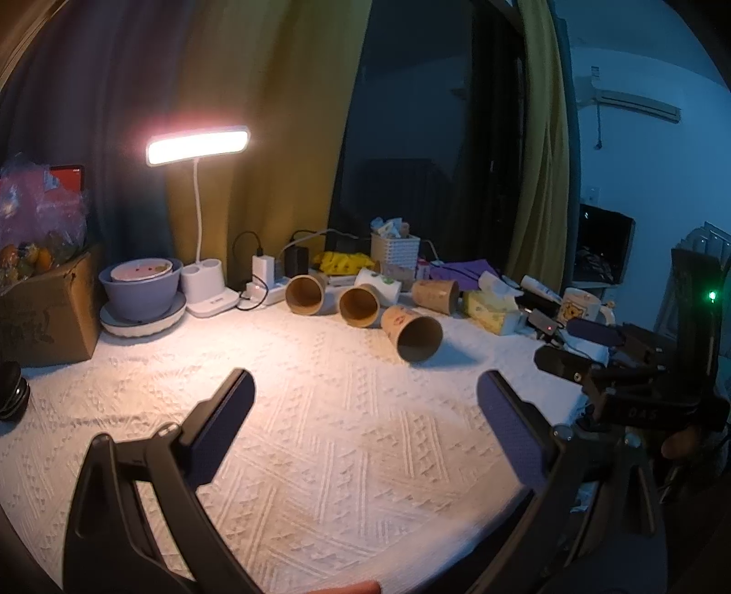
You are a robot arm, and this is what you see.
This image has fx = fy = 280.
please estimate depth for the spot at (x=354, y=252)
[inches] 29.8 inches.
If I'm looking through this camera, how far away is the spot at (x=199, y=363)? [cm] 31.8 centimetres.
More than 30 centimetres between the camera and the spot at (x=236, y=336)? Yes.
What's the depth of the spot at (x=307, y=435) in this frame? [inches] 9.7 inches.
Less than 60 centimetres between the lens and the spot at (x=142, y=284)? Yes.
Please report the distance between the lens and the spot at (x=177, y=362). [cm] 30.6 centimetres.
